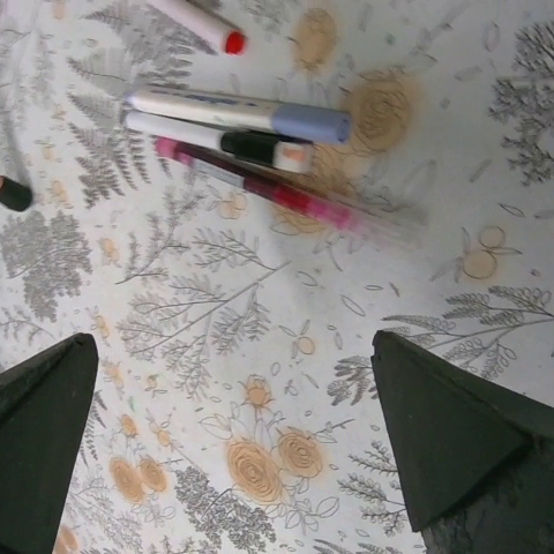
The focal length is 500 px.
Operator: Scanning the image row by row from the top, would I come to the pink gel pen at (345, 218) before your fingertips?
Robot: Yes.
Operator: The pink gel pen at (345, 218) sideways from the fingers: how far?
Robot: Right 4.5cm.
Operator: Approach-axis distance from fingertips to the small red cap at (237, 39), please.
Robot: 13.3cm.
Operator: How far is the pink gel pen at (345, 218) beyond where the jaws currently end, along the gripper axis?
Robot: 6.8cm.
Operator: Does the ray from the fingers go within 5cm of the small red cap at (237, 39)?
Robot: Yes.
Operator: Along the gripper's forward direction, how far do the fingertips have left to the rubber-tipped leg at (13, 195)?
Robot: 18.8cm.
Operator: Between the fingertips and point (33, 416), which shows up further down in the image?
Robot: Point (33, 416).
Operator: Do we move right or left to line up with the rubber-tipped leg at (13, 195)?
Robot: Left.
